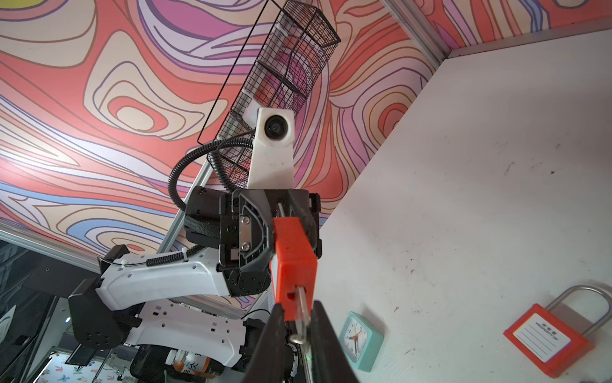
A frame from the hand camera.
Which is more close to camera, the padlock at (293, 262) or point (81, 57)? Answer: The padlock at (293, 262).
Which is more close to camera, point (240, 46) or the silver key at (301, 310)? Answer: The silver key at (301, 310).
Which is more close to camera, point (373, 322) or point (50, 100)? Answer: Point (373, 322).
